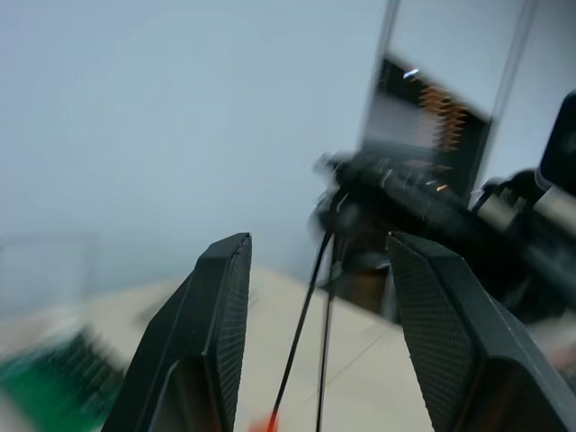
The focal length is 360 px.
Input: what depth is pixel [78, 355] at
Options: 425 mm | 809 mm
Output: 425 mm
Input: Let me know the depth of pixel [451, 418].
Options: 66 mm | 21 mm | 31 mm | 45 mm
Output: 66 mm
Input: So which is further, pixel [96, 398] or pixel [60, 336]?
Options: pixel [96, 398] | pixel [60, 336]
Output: pixel [60, 336]
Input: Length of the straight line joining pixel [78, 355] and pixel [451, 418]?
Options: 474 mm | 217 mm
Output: 474 mm
